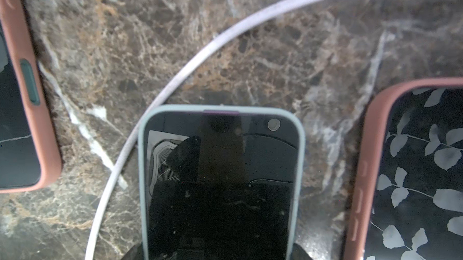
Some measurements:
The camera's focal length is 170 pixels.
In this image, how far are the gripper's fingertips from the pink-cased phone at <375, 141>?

That's about 91 mm.

